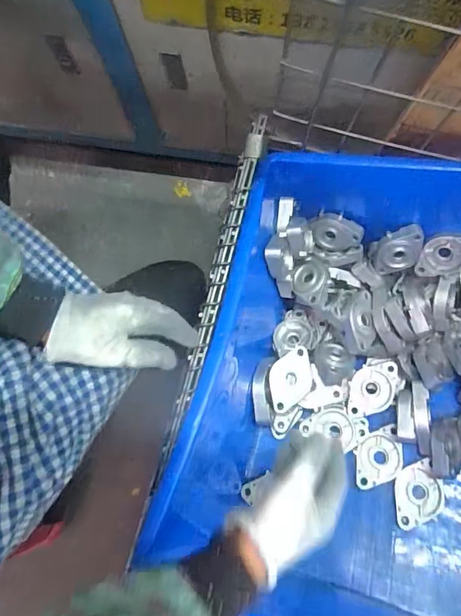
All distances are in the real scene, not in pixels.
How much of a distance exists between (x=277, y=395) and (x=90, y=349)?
343mm

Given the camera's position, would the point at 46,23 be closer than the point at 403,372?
Yes

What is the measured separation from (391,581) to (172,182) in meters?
0.828

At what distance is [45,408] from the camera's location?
0.426 m

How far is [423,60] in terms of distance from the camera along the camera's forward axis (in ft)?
1.614

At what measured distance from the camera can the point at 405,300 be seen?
653 mm

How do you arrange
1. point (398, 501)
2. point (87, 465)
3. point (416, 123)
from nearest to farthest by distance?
point (416, 123), point (398, 501), point (87, 465)

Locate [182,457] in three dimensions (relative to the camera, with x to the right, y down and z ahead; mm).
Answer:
(-47, 148, 491)

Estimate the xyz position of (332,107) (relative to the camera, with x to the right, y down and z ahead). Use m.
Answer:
(0.155, -0.303, 0.599)

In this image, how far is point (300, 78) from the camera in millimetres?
550

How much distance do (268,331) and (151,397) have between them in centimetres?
36.6

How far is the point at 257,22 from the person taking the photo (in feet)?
1.565

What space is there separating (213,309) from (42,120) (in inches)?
22.34

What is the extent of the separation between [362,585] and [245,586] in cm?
36.2

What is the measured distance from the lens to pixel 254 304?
2.423 feet

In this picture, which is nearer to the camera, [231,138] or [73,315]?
[73,315]

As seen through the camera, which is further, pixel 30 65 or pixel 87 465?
pixel 87 465

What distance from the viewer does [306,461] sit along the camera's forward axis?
14.99 inches

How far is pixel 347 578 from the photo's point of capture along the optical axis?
0.638 metres

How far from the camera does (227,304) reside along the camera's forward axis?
0.539 meters

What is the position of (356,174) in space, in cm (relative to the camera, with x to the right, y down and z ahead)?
(17.9, -19.2, 57.9)

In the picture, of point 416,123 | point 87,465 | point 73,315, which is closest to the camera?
point 73,315

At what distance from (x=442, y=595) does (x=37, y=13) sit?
91.1 cm
